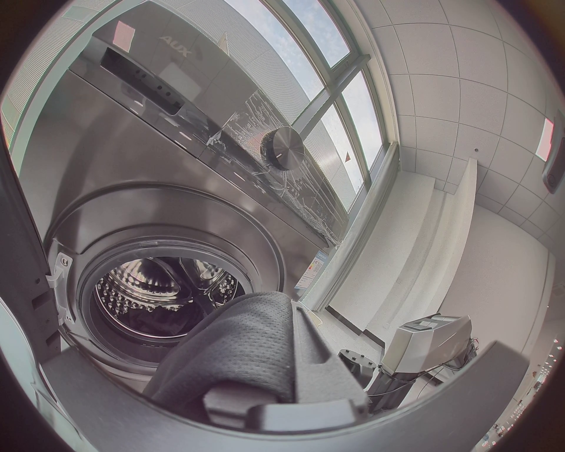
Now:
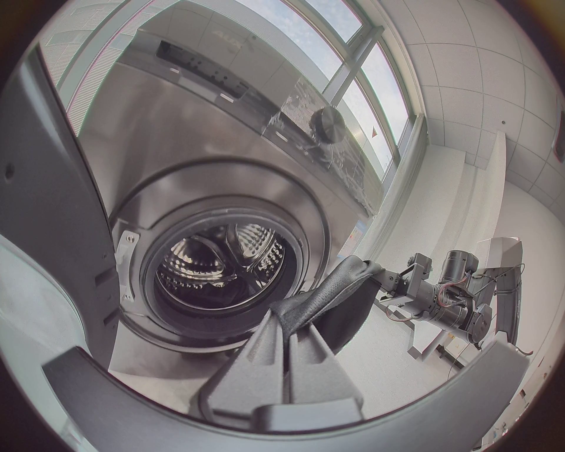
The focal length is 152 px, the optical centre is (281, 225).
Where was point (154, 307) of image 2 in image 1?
[93, 332]
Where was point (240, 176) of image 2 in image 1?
[174, 203]
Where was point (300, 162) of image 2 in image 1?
[246, 191]
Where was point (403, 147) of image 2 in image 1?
[374, 173]
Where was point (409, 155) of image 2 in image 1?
[379, 181]
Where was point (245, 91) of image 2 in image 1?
[181, 108]
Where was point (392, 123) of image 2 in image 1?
[366, 149]
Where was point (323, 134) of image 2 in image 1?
[274, 159]
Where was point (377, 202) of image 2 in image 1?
[341, 231]
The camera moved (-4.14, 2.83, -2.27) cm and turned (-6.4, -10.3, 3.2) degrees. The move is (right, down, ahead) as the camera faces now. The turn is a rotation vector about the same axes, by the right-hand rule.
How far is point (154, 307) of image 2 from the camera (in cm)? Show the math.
Same point in image 1: (93, 332)
Lens distortion: too large to triangulate
Depth by eye ≈ 19.6 cm
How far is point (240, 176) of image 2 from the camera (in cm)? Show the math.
Same point in image 1: (174, 203)
Lens distortion: too large to triangulate
Depth by eye ≈ 19.2 cm
